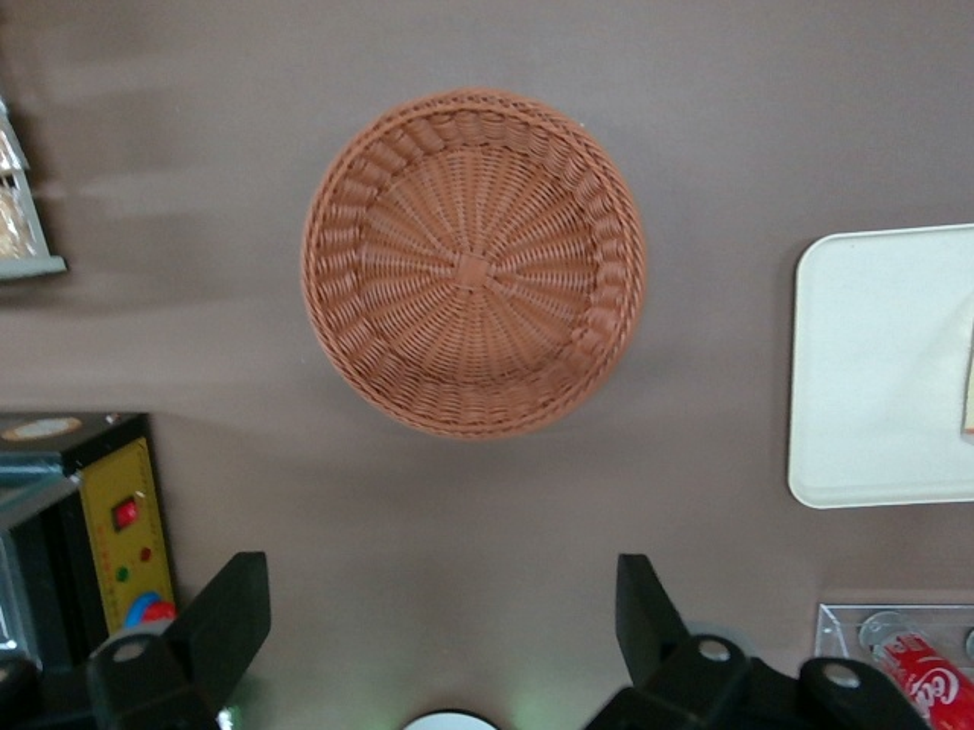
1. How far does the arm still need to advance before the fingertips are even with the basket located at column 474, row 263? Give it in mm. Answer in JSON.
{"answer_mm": 396}
